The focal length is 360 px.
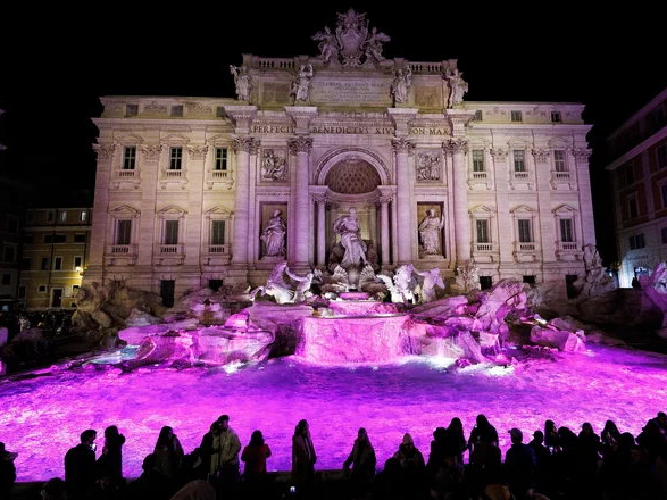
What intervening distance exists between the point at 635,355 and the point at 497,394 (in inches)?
288

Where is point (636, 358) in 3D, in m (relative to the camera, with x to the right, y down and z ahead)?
(9.53, 3.41, 10.93)

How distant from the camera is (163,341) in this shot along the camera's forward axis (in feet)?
38.6

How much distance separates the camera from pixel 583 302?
18.7 metres

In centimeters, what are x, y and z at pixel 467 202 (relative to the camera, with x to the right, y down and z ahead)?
(827, -292, 2173)

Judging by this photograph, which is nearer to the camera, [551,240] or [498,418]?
[498,418]

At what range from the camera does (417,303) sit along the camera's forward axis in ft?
52.0

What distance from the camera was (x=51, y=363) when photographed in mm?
11380

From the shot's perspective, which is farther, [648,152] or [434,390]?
[648,152]

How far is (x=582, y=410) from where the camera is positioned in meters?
6.67

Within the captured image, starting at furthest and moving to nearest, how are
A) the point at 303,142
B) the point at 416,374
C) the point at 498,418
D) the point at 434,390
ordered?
the point at 303,142 > the point at 416,374 > the point at 434,390 > the point at 498,418

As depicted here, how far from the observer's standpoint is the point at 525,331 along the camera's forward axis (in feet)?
45.0

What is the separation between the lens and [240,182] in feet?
67.9

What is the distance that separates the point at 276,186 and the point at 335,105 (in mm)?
6152

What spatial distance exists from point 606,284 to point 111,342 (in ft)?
81.5

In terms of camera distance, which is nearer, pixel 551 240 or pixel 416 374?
pixel 416 374

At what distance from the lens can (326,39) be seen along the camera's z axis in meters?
21.4

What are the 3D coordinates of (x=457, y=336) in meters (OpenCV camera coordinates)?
(4.04, 2.83, 11.50)

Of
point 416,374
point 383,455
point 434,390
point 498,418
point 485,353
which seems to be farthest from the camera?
point 485,353

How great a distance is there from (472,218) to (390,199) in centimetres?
549

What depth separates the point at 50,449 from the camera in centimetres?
568

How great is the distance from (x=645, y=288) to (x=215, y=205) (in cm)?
2229

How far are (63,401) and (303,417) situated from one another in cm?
548
